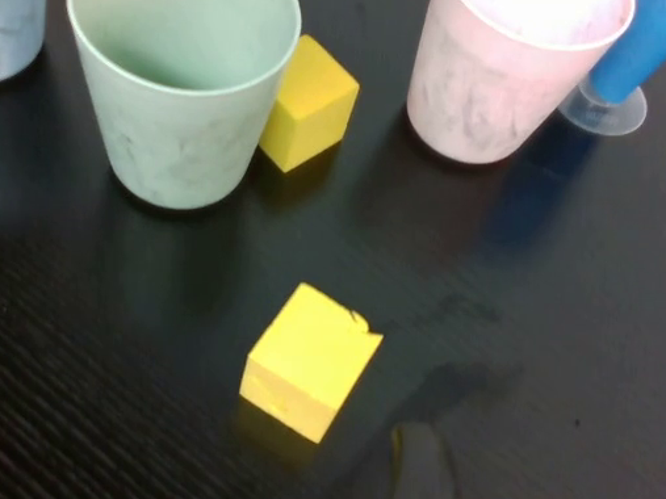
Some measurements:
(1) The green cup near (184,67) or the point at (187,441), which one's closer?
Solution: point at (187,441)
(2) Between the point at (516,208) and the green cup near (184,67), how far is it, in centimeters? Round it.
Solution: 17
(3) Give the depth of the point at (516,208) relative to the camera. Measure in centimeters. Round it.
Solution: 39
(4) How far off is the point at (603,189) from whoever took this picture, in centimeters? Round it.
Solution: 40
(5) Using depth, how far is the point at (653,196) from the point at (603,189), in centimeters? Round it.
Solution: 3
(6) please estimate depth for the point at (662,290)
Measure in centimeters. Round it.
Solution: 38
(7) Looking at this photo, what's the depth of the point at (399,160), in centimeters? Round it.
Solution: 38
